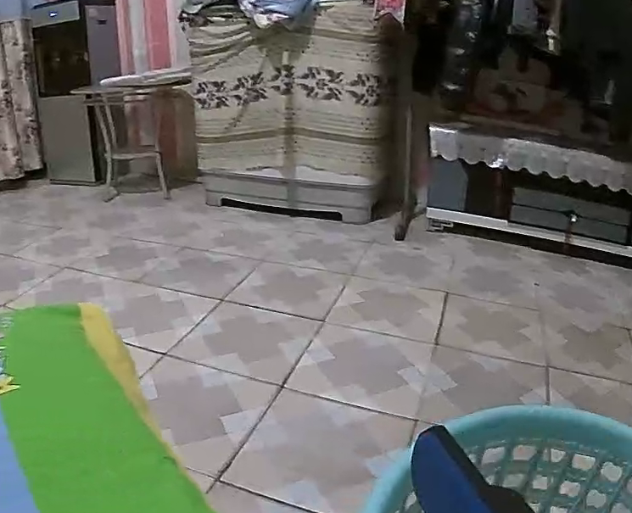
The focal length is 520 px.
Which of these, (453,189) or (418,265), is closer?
(418,265)

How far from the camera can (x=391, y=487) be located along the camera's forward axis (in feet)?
0.803

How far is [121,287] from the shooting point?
1.509 metres

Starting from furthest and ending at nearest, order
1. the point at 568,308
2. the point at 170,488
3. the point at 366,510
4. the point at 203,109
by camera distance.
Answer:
1. the point at 203,109
2. the point at 568,308
3. the point at 170,488
4. the point at 366,510

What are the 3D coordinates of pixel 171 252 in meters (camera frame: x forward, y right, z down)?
(1.754, -0.492, -0.017)

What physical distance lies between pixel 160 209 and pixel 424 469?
2212 mm

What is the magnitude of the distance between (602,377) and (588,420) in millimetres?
1056

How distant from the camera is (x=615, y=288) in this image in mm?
1637

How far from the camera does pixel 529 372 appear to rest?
1.193 meters

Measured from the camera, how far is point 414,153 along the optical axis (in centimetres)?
209.7

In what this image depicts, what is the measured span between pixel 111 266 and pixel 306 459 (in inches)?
40.91

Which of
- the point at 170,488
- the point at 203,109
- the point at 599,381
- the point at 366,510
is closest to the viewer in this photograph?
the point at 366,510

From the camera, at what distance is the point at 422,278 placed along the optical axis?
1.640m

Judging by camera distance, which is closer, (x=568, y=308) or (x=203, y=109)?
(x=568, y=308)

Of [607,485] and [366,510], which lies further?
[607,485]

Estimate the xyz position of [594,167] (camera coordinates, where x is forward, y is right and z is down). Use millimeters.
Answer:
(1738, 1051, -334)

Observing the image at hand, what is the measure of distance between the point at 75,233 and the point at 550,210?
1846 mm

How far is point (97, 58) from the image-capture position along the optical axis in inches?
94.40

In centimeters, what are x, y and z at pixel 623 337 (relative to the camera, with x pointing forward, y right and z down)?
(134.7, 92.4, 21.2)

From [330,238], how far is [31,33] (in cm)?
203.2

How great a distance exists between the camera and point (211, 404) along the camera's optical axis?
3.403 ft

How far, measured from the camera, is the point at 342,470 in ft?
2.932

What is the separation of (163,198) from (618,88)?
1.935 metres
